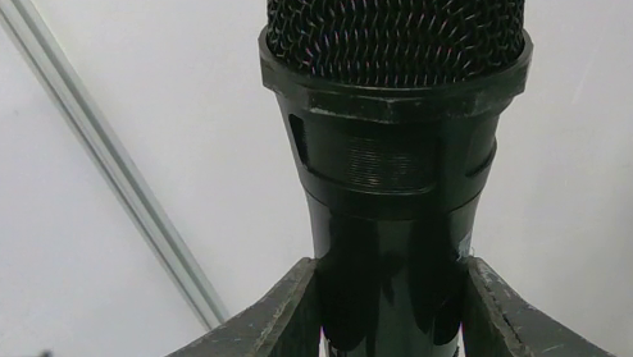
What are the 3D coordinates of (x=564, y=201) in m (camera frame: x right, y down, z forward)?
(0.214, 0.019, 0.450)

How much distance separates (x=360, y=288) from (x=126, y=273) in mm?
693

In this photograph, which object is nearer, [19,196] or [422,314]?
[422,314]

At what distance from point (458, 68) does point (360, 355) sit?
0.077 meters

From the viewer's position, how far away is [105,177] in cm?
75.3

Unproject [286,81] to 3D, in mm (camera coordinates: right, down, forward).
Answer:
(-5, -17, 102)

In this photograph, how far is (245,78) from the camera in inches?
22.57

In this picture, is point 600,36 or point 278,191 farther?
point 278,191

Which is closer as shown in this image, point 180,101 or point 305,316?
point 305,316

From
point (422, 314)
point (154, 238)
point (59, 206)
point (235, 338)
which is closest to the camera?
point (235, 338)

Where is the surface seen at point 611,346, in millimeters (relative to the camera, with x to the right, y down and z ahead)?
(289, 164, 496)

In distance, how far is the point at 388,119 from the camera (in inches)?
3.72

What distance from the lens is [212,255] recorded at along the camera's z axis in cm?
77.0

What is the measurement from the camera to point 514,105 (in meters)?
0.432

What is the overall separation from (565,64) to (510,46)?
0.342m

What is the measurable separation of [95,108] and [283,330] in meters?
0.690

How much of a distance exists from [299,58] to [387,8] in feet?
0.061

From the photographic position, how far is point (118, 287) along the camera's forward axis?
2.456 ft

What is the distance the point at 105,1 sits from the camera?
621mm

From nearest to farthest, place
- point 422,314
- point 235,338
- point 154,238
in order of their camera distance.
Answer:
point 235,338 → point 422,314 → point 154,238

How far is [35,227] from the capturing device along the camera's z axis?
2.249ft

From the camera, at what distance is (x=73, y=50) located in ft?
2.269

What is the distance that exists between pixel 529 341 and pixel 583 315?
19.04 inches
